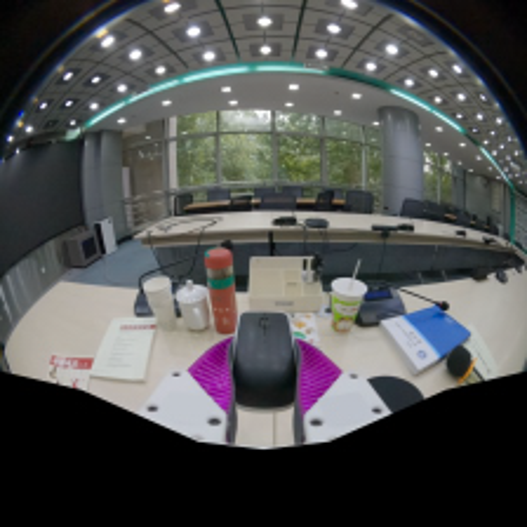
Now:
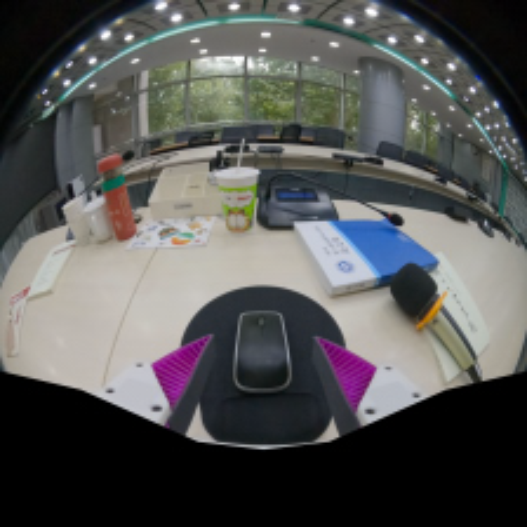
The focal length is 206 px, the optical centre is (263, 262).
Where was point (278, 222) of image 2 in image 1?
[369, 320]
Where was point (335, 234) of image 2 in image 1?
[409, 328]
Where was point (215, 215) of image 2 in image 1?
[312, 311]
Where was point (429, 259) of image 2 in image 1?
[465, 334]
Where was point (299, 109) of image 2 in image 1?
[324, 167]
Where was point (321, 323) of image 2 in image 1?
[413, 393]
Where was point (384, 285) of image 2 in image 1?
[441, 360]
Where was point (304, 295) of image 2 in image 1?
[401, 378]
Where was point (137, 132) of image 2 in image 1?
[167, 183]
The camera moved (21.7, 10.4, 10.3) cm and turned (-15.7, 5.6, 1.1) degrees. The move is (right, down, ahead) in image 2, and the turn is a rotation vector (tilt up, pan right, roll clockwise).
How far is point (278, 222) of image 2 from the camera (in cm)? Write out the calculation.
In image 1: (369, 320)
Lens distortion: too large to triangulate
Estimated depth: about 46.5 cm
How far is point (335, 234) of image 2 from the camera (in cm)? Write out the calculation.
In image 1: (409, 328)
Lens distortion: too large to triangulate
Estimated depth: about 41.5 cm
